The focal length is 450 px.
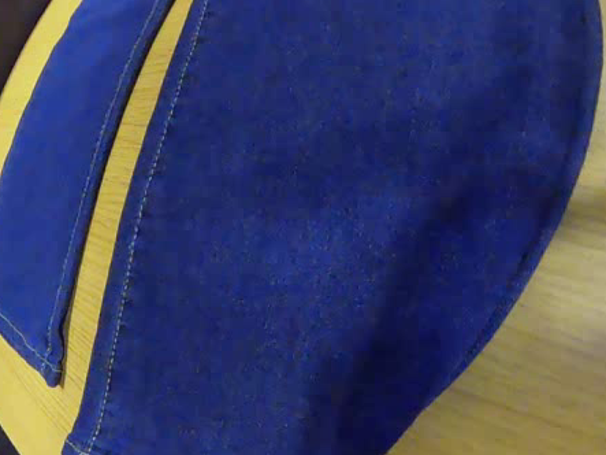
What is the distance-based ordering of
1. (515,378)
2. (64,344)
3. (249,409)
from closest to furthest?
(515,378)
(249,409)
(64,344)

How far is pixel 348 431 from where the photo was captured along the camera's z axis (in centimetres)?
11.7

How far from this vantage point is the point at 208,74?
0.586ft

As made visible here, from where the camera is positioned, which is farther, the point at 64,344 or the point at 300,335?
the point at 64,344

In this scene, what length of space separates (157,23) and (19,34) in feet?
1.165

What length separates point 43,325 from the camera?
0.235 metres

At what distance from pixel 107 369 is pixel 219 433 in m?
0.074

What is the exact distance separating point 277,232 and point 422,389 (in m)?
0.074

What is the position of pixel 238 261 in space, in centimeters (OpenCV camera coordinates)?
(-2.3, 1.3, 15.3)

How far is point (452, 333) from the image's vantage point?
0.109 metres

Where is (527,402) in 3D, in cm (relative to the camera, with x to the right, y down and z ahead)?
(6.2, 4.9, 9.7)

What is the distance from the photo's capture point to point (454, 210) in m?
0.115

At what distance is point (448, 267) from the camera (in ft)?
0.372

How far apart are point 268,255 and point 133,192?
0.275 feet

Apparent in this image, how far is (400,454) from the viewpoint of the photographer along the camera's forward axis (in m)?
0.111

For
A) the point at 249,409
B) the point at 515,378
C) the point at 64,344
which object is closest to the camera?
the point at 515,378

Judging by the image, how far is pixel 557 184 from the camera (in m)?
0.101

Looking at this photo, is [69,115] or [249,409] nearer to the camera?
[249,409]

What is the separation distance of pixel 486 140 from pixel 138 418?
0.182 metres

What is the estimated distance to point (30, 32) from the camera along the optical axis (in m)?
0.435

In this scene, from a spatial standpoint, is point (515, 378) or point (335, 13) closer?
point (515, 378)

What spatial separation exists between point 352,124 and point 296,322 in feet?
0.245

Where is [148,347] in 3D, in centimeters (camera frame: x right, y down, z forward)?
(-6.5, 5.6, 16.9)
